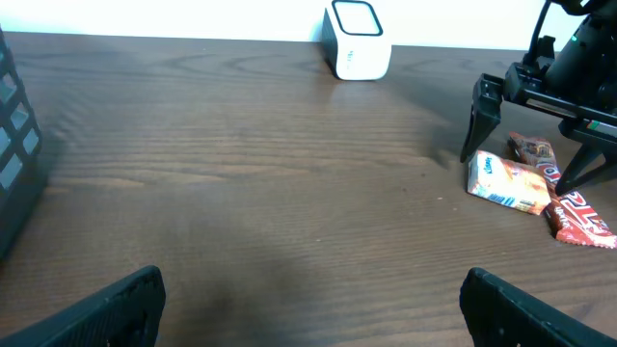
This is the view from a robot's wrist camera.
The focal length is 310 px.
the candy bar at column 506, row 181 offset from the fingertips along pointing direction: 21.6 cm.
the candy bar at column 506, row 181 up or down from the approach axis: Down.
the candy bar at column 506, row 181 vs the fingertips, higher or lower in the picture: Higher.
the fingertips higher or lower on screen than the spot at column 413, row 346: Higher.
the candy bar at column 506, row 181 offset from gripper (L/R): Right: 20.3 cm.
